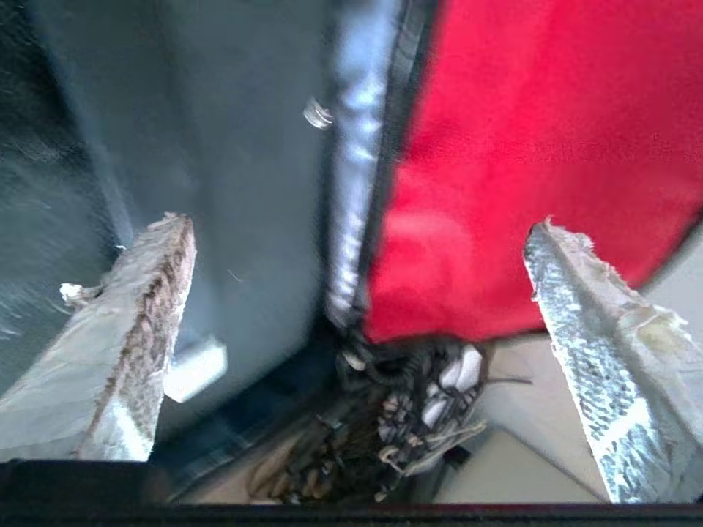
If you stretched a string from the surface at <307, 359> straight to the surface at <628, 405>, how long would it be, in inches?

8.6 inches

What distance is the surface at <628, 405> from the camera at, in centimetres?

8.7 centimetres

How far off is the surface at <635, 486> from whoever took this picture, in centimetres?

8.4 centimetres

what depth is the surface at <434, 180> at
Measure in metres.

0.242 metres

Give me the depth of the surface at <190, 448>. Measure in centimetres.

22.7 centimetres

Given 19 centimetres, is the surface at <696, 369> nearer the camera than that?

Yep

